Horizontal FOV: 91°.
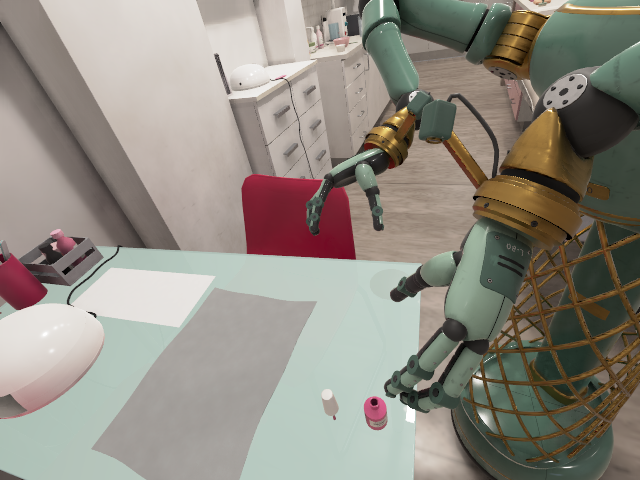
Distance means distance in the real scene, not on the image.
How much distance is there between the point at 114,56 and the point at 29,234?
0.624 metres

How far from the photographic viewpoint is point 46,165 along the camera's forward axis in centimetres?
102.9

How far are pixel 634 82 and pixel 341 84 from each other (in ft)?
7.908

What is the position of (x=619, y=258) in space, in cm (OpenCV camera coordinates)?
(56.9, 3.5, 60.1)

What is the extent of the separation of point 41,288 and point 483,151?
2.811 meters

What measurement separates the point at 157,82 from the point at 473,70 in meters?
4.787

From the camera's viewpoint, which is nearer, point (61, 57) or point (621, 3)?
point (621, 3)

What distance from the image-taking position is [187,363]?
0.580m

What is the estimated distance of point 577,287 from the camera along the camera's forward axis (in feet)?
2.311

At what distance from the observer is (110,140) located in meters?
1.045

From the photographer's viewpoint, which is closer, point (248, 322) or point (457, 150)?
point (457, 150)

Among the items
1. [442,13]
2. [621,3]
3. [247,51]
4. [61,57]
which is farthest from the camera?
[247,51]

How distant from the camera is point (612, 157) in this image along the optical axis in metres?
0.380

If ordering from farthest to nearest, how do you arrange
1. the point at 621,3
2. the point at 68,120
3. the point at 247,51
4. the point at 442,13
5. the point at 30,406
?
the point at 247,51 > the point at 68,120 > the point at 30,406 > the point at 442,13 > the point at 621,3

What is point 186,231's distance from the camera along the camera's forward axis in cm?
133.2

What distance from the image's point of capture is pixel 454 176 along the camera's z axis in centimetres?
232.8

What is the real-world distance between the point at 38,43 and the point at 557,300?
2.056 m

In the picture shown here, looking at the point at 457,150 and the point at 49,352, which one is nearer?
the point at 457,150

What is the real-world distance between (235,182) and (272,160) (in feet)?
0.731

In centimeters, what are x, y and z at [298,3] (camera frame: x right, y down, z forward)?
(-13.8, -151.9, 203.1)

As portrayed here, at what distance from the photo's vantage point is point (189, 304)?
0.702 meters

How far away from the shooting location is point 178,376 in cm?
56.2

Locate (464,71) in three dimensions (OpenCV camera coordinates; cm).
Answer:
(209.7, -244.5, 459.1)
